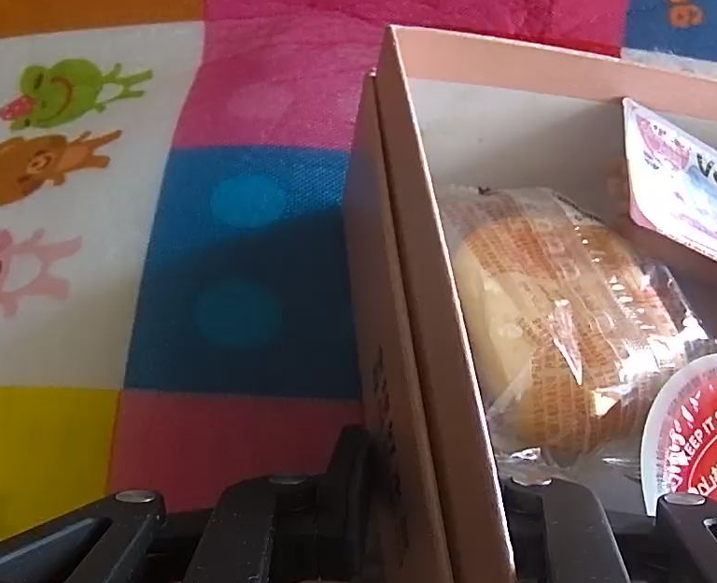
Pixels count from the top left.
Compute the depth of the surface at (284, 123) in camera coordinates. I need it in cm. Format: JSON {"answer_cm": 24.1}
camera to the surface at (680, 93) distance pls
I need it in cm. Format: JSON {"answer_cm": 20.1}
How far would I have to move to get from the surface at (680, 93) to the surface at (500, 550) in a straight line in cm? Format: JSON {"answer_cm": 17.4}
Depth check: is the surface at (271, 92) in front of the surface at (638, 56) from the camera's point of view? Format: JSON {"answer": true}
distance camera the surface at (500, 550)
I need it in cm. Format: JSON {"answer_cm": 8.5}
